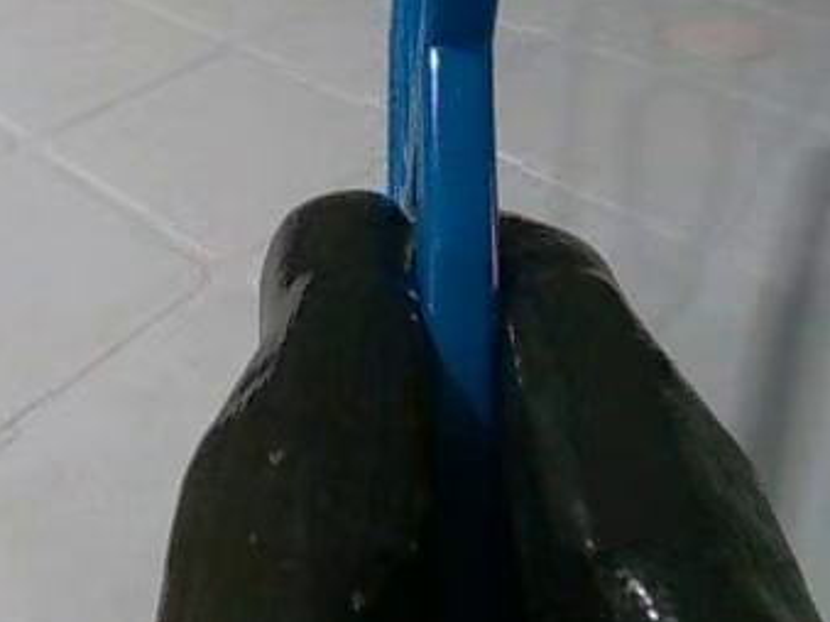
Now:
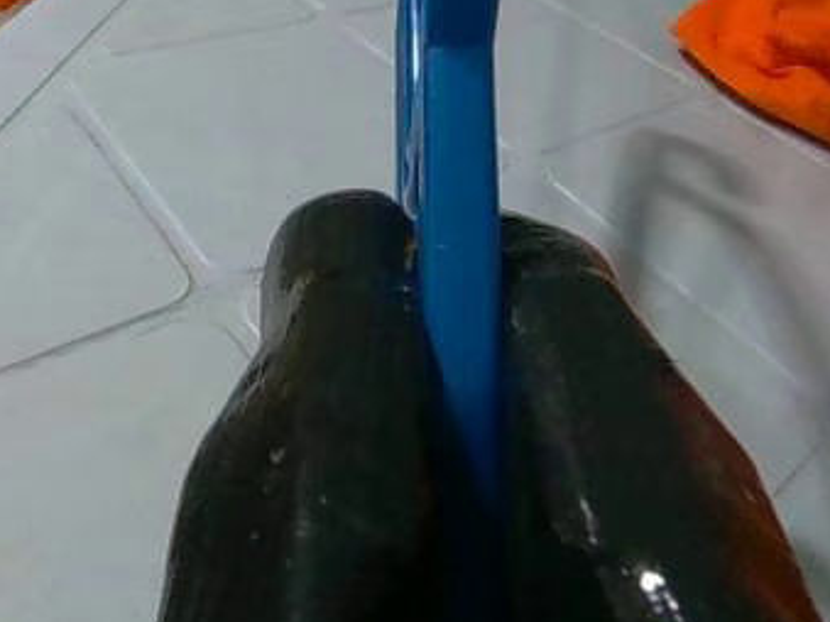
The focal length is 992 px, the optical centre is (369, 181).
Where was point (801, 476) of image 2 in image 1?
hidden
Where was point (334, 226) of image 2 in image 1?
on the gripper
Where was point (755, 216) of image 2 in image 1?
hidden
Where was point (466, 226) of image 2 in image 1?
on the gripper
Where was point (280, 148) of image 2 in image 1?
out of view
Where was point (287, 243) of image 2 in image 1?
on the gripper
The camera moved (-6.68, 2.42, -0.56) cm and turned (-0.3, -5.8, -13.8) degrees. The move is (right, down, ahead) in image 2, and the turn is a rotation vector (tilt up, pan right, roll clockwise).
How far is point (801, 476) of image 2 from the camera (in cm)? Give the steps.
Same point in image 1: hidden, so can't triangulate
Estimated depth: about 21.3 cm
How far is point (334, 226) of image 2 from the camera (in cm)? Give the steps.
Same point in image 1: it moves with the camera, so can't triangulate
Estimated depth: about 8.9 cm
